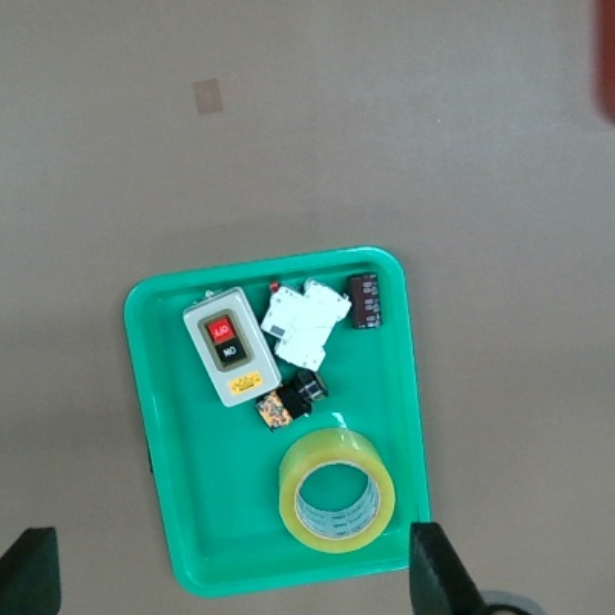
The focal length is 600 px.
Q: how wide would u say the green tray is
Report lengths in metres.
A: 0.264 m
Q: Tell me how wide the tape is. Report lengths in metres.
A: 0.107 m
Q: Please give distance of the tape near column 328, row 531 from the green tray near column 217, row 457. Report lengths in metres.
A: 0.132 m
